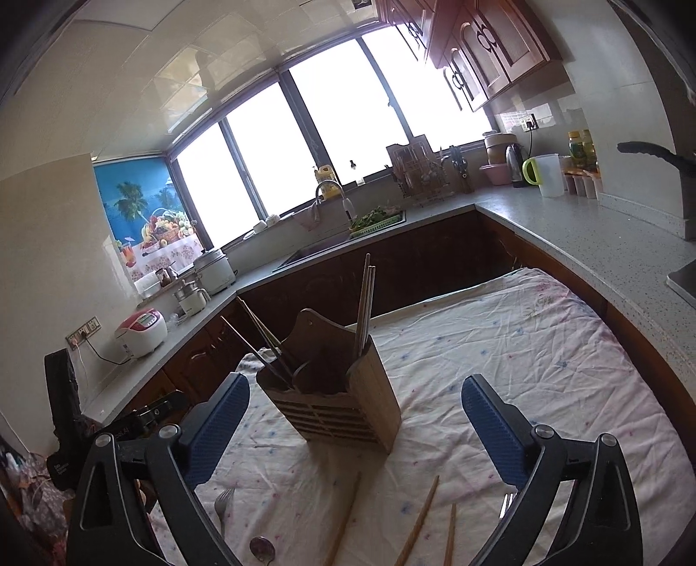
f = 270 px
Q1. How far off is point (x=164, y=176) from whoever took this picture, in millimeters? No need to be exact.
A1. 1841 mm.

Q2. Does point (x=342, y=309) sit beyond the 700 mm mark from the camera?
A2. Yes.

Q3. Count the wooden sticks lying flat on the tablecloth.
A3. There are three wooden sticks lying on the tablecloth.

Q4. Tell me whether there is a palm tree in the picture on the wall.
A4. Yes, the picture on the wall shows a palm tree.

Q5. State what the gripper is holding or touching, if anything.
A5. The gripper isn't holding anything.

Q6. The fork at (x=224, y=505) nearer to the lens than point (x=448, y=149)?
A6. Yes.

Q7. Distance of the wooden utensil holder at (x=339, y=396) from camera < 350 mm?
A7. Yes.

